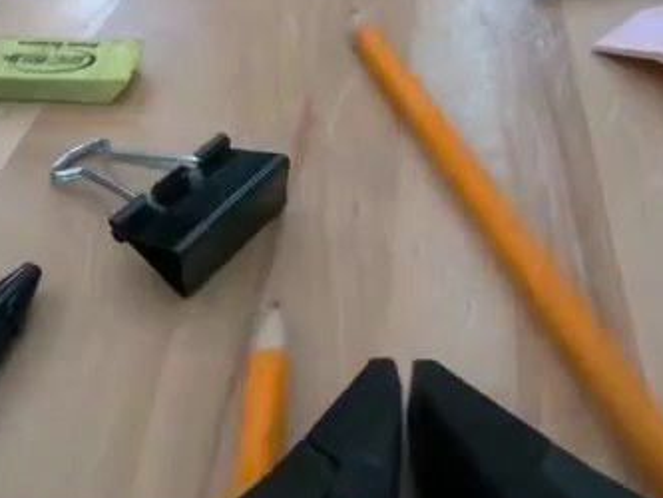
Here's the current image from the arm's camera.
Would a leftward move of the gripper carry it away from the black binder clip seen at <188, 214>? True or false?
false
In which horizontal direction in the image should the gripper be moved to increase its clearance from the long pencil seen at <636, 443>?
left
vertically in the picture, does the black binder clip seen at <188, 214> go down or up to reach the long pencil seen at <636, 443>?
down
